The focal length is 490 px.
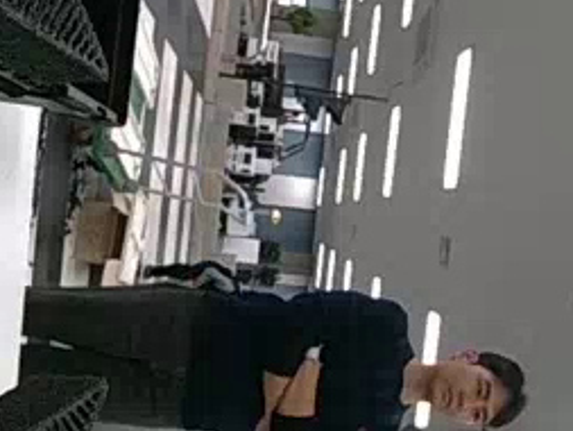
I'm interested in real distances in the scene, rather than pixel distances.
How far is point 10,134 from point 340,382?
88.8 cm

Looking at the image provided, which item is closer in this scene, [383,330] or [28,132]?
[28,132]

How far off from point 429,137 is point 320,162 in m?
3.569

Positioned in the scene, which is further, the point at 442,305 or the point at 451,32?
the point at 451,32

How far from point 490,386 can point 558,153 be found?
2.217m

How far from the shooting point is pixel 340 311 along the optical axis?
1183 mm

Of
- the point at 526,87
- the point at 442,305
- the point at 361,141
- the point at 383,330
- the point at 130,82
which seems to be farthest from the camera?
the point at 361,141

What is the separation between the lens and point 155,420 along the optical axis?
119.3cm

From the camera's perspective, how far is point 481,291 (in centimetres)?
370.0

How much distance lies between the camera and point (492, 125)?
3881 mm

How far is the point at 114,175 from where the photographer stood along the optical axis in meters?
2.690

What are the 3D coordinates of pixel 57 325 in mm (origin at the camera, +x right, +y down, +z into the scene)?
(-553, 267, 1183)

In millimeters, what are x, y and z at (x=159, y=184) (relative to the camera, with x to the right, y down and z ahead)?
(-1230, -295, 4803)

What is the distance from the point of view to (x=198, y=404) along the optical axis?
1.162 meters

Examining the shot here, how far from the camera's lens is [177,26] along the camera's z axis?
4.742 metres

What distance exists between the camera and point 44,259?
238.2 cm

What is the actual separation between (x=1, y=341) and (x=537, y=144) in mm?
3311

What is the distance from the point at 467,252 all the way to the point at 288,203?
5063 mm

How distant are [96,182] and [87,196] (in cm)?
15.4

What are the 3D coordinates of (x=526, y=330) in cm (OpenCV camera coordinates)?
(149.0, 71.1, 299.6)

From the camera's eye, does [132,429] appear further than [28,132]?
Yes

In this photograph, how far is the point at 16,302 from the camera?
0.624 metres

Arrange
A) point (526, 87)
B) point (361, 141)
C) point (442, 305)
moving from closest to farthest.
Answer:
point (526, 87)
point (442, 305)
point (361, 141)
